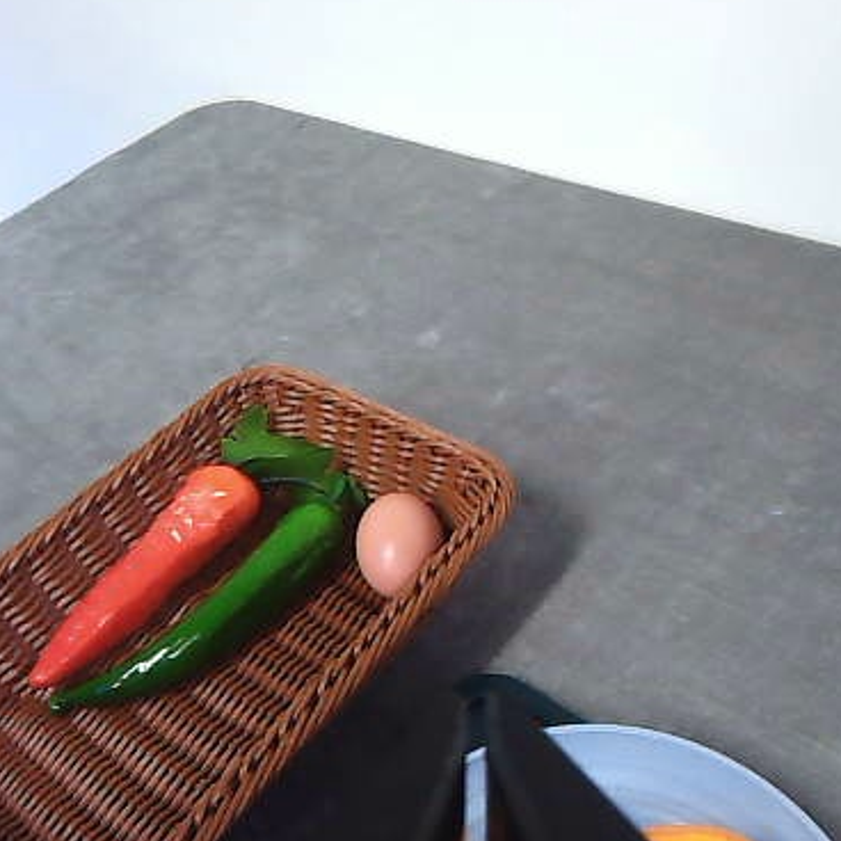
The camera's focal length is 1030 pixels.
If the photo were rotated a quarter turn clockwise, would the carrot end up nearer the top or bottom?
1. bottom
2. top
2.

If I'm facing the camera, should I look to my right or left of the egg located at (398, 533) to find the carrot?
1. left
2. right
2.

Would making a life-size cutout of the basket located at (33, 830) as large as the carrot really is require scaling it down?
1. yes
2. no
1.

